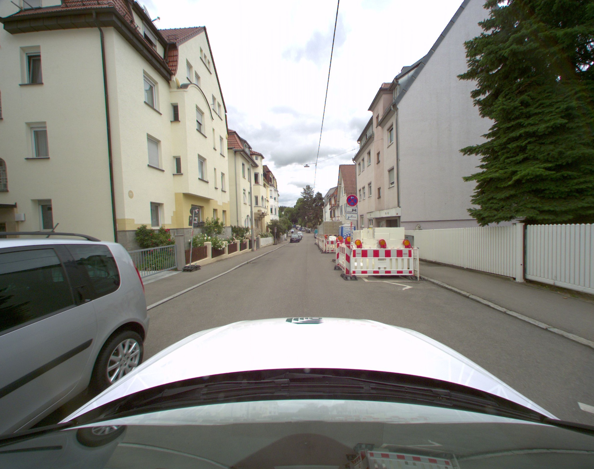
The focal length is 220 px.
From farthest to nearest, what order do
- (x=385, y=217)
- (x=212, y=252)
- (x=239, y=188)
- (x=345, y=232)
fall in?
1. (x=239, y=188)
2. (x=345, y=232)
3. (x=385, y=217)
4. (x=212, y=252)

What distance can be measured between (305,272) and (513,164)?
7.62 meters

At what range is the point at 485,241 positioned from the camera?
748cm

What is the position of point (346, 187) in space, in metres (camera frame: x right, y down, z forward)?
(6.28, -6.18, 30.66)

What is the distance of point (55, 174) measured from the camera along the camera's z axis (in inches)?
390

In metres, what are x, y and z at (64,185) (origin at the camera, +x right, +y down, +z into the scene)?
(-10.62, -2.11, 9.96)

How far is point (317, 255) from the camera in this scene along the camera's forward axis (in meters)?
15.5

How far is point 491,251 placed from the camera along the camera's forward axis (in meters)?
7.25

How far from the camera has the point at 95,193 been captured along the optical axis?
9.94 m

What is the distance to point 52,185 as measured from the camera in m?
9.96

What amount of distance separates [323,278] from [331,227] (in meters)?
13.0

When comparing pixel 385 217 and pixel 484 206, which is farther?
pixel 385 217

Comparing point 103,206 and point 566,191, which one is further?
point 103,206

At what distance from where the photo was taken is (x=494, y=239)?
23.3 feet

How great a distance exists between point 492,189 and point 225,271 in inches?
420

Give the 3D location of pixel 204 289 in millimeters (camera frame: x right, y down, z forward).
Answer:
(-2962, 1709, 6849)

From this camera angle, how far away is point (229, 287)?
6920 millimetres

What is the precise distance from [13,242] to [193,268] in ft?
28.2

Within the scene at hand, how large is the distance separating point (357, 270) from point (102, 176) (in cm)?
1165

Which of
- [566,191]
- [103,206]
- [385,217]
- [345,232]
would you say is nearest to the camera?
[566,191]

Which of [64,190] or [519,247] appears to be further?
[64,190]

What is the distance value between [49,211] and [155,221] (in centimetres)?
429

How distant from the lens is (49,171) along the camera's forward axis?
992 centimetres
